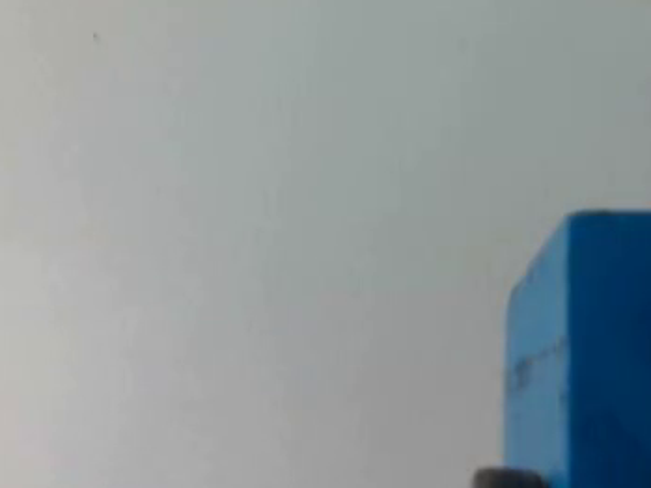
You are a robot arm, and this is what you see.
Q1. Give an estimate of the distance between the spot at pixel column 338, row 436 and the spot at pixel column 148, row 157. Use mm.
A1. Roughly 76mm in a straight line.

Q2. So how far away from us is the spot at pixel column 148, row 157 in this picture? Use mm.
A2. Maybe 253mm.

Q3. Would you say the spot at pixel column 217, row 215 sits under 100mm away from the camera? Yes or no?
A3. no

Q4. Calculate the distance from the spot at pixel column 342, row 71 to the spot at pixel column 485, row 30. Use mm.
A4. Straight line: 32mm.

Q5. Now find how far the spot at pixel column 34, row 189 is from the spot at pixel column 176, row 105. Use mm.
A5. Roughly 38mm in a straight line.

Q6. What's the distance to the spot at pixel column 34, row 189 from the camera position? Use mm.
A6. That's 260mm.

